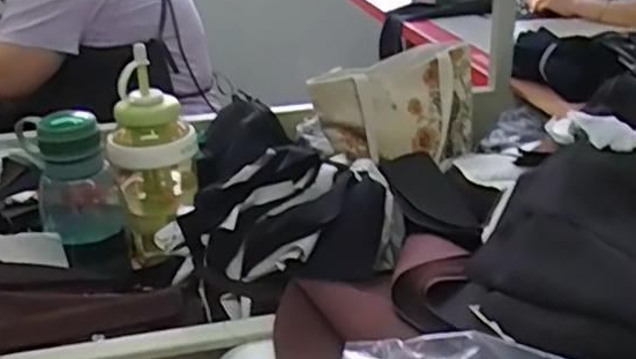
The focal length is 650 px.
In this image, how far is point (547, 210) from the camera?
59.4 cm

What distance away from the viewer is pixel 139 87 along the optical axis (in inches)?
32.12

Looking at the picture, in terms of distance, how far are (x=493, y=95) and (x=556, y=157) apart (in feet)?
1.65

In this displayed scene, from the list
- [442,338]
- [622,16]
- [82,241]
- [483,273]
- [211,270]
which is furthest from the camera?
[622,16]

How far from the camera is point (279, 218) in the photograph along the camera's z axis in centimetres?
64.2

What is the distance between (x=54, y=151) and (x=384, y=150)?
0.41m

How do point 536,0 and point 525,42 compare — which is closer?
point 525,42

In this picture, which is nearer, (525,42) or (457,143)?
(457,143)

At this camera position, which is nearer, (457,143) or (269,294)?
(269,294)

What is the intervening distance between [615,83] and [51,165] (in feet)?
2.38

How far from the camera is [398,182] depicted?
0.87 meters

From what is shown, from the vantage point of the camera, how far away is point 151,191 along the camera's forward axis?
2.732ft

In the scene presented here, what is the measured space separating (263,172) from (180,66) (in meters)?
0.78

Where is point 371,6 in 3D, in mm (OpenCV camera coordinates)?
(184, -599, 2260)

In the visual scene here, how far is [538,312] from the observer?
512 mm

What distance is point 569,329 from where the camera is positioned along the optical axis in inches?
19.74

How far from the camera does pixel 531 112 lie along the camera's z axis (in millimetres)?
1118

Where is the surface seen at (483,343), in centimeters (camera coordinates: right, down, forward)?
(11.5, 11.4, 45.4)

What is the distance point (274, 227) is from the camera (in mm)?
624

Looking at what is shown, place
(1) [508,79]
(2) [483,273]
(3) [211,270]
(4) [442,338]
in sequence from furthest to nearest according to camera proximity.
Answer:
1. (1) [508,79]
2. (3) [211,270]
3. (2) [483,273]
4. (4) [442,338]

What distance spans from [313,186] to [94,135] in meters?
0.24

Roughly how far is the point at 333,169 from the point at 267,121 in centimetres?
27.8

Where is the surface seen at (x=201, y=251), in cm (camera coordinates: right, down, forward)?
(-11.2, 6.9, 62.9)
